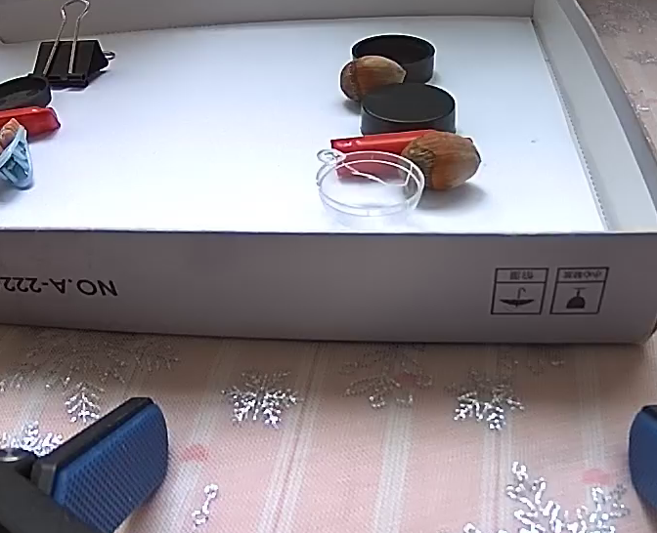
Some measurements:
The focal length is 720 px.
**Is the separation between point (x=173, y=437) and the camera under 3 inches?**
no

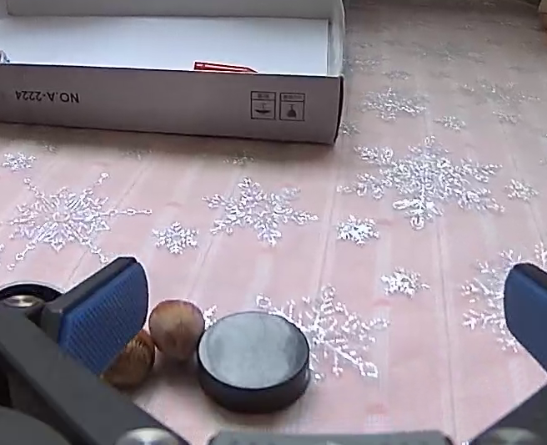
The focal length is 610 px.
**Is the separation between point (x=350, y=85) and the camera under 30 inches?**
yes

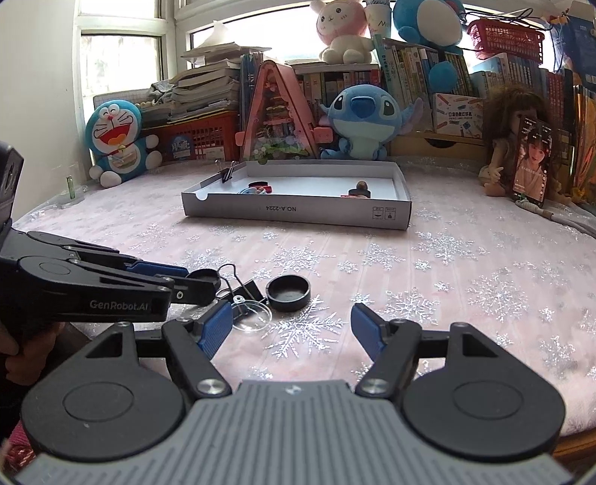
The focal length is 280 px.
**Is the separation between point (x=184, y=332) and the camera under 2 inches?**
no

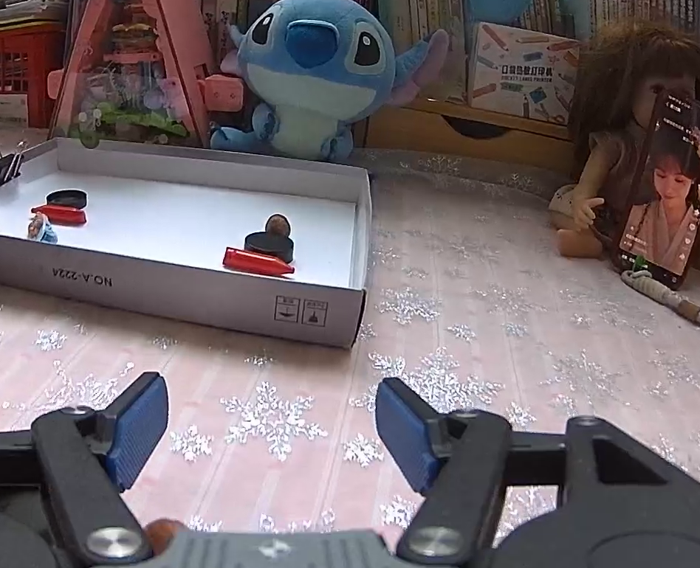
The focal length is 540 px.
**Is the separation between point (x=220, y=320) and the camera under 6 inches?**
no

